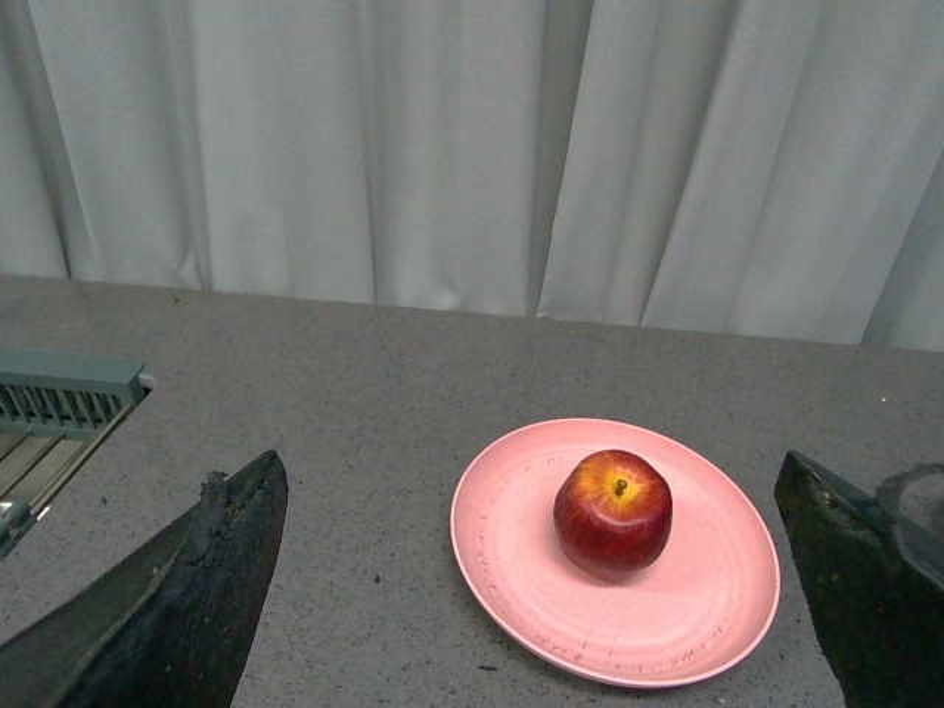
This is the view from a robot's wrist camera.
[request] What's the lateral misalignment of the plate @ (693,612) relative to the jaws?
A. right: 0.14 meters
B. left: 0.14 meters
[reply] A
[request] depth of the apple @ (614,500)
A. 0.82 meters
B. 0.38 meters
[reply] B
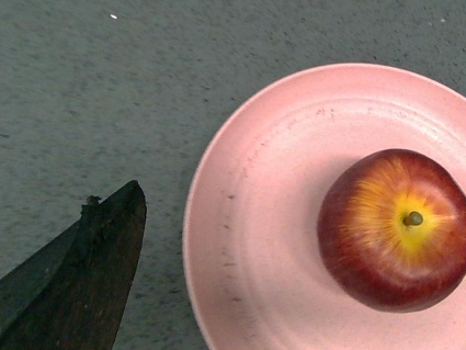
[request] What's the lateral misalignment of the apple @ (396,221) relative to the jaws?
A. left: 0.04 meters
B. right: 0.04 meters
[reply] B
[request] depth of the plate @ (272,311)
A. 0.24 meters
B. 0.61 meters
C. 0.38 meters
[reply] A
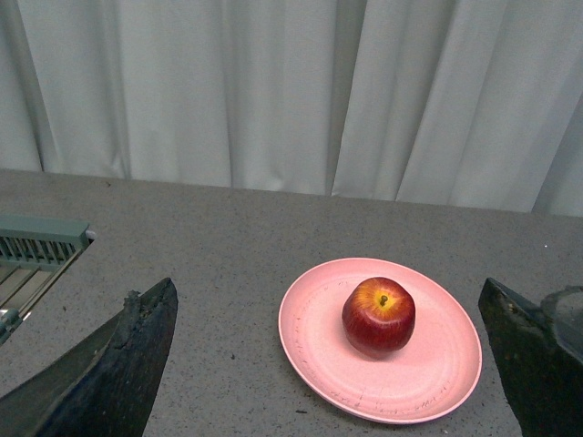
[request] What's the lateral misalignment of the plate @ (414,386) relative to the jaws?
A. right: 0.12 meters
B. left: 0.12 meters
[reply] A
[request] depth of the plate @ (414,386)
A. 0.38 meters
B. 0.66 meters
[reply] A
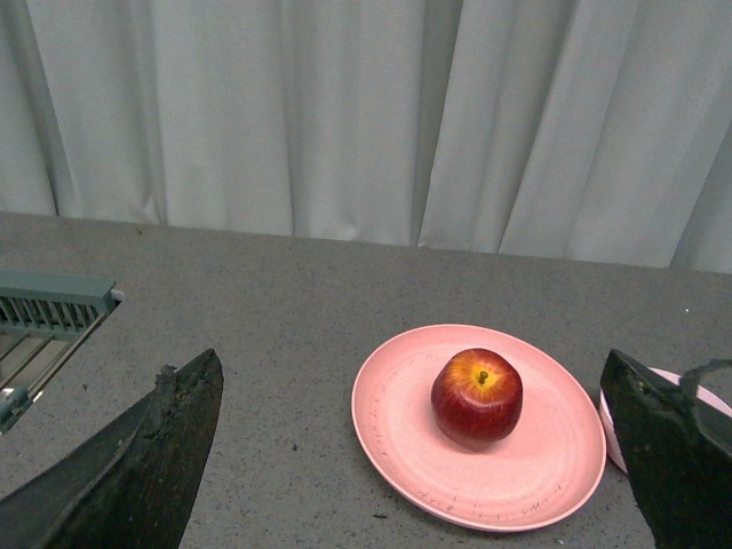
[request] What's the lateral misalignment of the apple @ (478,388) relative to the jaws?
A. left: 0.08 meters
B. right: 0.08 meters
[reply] B
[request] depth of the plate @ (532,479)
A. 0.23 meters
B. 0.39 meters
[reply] B
